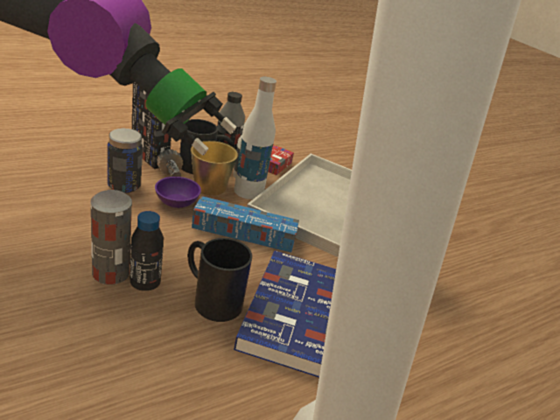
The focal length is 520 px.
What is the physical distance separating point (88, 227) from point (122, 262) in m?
0.155

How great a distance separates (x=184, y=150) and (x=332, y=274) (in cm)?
40.8

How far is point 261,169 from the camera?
0.976 meters

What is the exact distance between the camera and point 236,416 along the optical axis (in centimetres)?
60.9

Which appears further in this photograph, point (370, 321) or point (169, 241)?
point (169, 241)

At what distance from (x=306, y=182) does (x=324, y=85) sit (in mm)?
653

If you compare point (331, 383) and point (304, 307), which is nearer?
point (331, 383)

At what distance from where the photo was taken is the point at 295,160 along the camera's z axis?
118.0 centimetres

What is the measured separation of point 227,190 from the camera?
3.349ft

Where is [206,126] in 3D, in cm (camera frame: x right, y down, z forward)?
(-15.1, -17.1, 106.3)

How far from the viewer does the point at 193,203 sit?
96.2 centimetres

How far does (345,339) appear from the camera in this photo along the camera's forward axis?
0.320 metres

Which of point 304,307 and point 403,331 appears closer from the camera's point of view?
point 403,331

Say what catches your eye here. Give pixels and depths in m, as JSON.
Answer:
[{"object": "book", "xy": [289, 314], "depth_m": 0.728}, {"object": "mug", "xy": [220, 283], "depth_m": 0.688}, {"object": "bowl", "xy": [177, 192], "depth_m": 0.972}, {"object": "bolt", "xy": [170, 163], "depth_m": 1.006}]

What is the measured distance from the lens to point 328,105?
59.41 inches

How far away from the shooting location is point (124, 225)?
0.700 meters

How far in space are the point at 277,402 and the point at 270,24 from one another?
1838mm

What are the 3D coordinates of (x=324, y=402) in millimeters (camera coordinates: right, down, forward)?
(31, 135, 364)
